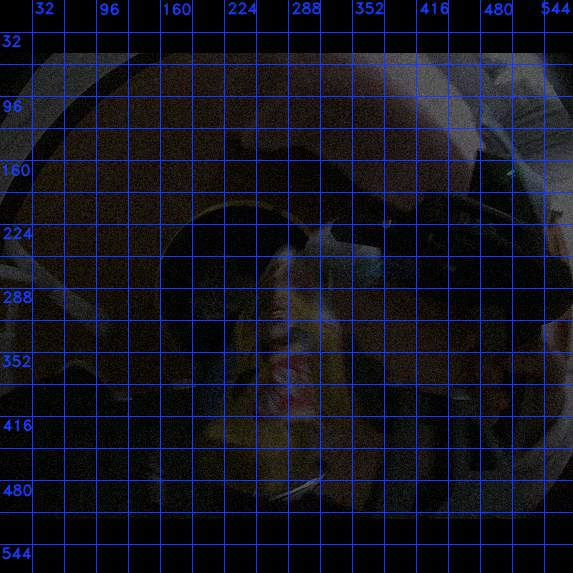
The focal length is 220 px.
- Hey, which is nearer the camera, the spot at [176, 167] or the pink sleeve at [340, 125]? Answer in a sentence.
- I'd say the pink sleeve at [340, 125].
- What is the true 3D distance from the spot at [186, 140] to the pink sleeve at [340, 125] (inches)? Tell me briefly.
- Best guess: 14.8 inches.
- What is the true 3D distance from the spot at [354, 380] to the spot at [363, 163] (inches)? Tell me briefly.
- ~14.6 inches
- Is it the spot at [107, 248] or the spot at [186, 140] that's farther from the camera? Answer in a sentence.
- The farther one is the spot at [186, 140].
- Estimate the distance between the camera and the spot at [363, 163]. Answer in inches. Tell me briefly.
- Estimated at 12.7 inches.
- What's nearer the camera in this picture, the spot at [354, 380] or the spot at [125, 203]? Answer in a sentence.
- That's the spot at [354, 380].
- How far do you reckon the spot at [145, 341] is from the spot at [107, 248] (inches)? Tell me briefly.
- 8.4 inches
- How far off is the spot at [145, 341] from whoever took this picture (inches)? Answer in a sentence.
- It's roughly 15.0 inches from the lens.
